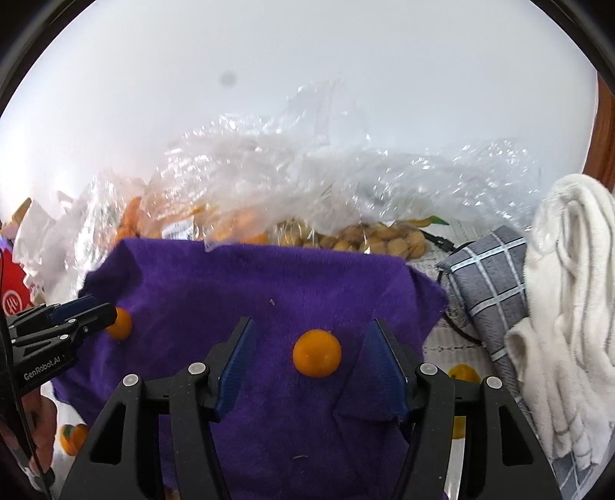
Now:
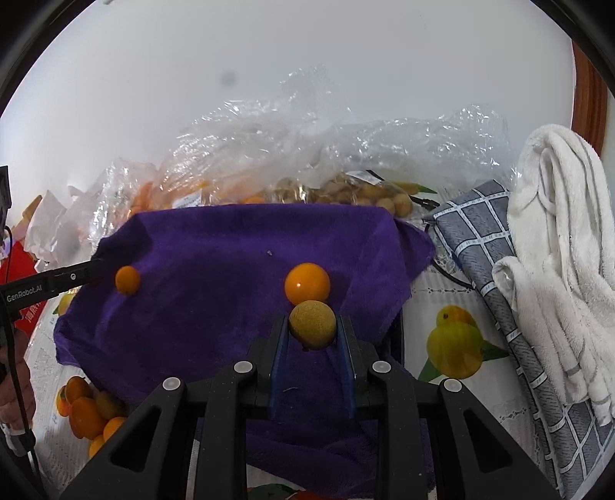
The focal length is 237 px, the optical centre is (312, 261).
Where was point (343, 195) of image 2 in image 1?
[353, 234]
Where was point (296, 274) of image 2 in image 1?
[305, 342]
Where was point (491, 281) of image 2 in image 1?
[502, 347]
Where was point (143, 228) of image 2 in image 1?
[131, 257]
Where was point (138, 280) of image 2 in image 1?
[130, 324]
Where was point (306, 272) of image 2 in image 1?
[315, 341]
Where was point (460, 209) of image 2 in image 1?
[479, 260]
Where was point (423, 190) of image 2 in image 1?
[435, 221]
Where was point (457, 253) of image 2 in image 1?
[473, 313]
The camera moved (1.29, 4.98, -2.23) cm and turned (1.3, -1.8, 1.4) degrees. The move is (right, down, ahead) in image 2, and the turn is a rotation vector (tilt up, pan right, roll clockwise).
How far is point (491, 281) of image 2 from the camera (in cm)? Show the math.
Same point in image 1: (502, 347)
Lens distortion: too large to triangulate
Depth ~ 14.6 cm
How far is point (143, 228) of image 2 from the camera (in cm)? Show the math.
Same point in image 1: (131, 257)
Lens distortion: too large to triangulate
Depth ~ 25.9 cm
